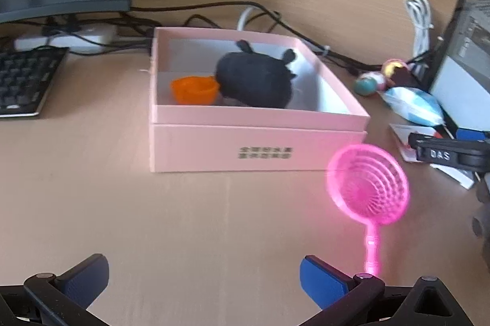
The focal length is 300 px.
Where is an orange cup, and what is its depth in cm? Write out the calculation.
Position in the image: (194, 89)
Endpoints: (170, 90), (218, 90)
Span in the image = 218 - 170 = 48 px
True span: about 5.3 cm
Depth = focal length * true span / span in the image = 300 * 5.3 / 48 = 33.1 cm
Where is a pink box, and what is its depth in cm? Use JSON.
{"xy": [242, 151], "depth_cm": 25.6}
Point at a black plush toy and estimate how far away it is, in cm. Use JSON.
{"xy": [254, 81], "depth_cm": 29.4}
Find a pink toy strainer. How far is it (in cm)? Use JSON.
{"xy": [368, 187], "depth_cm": 26.3}
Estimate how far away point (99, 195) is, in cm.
24.3
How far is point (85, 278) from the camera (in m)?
0.111
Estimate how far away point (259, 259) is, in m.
0.218
